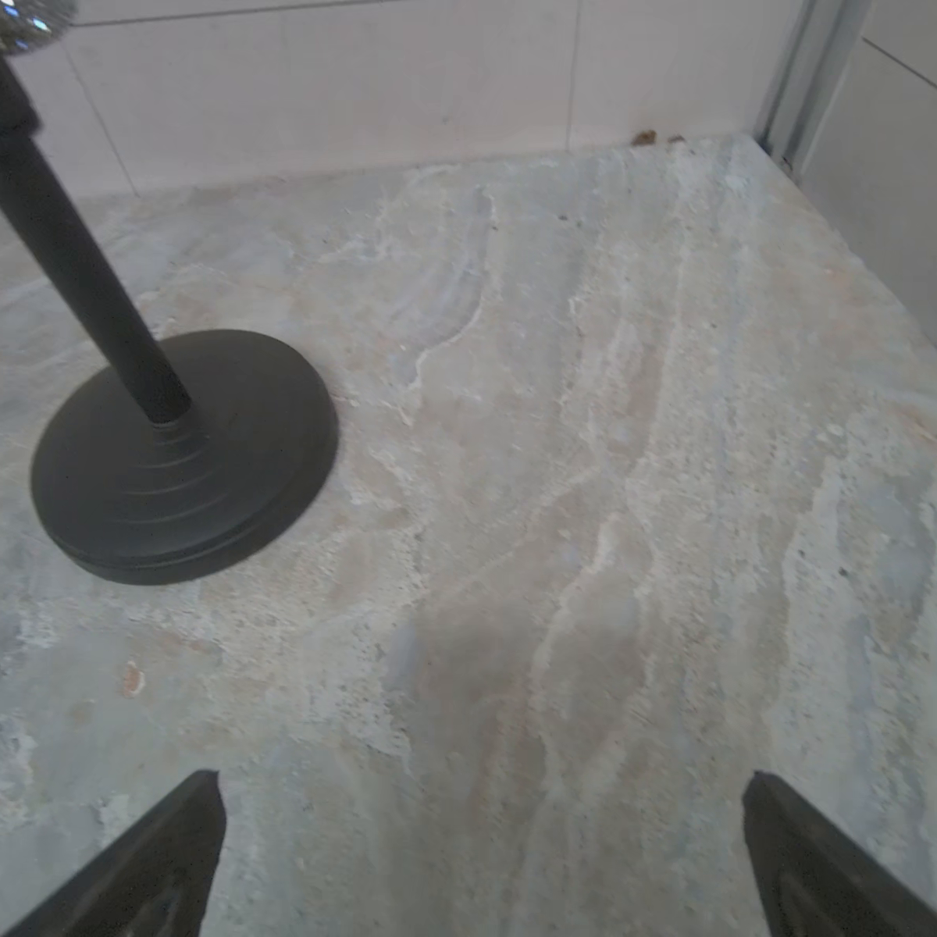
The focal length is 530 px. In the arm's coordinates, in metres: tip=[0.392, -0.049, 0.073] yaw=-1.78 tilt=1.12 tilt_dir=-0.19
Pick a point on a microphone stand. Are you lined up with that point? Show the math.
Microphone stand: pixel (183, 463)
Where the gripper would land, going straight down: (490, 842)
Error right in the image ≈ -0.116 m
Error up in the image ≈ 0.114 m
Image right, in the arm's axes = (cos(yaw), sin(yaw)) = (cos(-1.78), sin(-1.78)) = (-0.208, -0.978)
Image up, in the arm's axes = (-sin(yaw), cos(yaw)) = (0.978, -0.208)
Move = error right × image right + error up × image up = -0.116 × (-0.208, -0.978) + 0.114 × (0.978, -0.208) = (0.136, 0.090) m
Goal = tip + move = (0.392, -0.049) + (0.136, 0.090) = (0.528, 0.041) m
Distance to move = √(0.136² + 0.090²) = 0.163 m
Lined up (within 0.02 m)? 0.163 ≥ 0.02, so no
